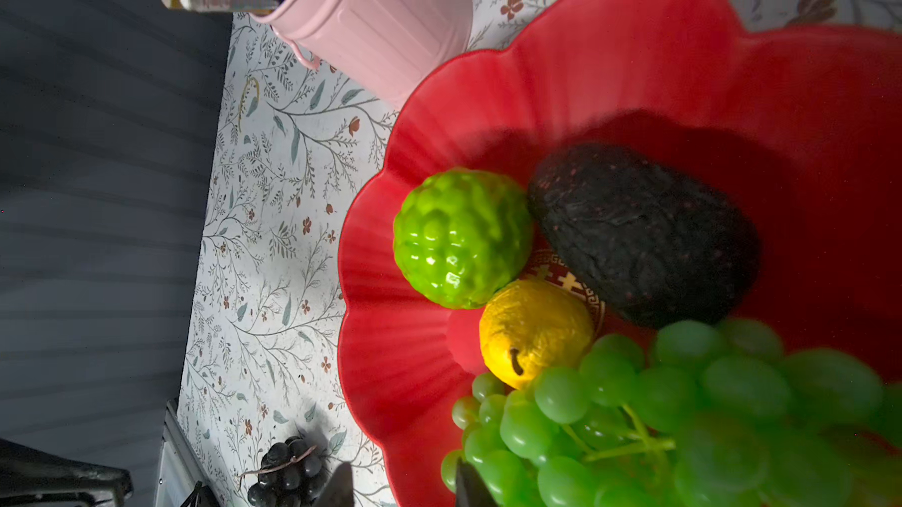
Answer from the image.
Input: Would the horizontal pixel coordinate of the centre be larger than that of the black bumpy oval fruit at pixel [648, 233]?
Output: no
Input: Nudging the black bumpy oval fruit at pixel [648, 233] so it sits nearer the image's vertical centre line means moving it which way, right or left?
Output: left
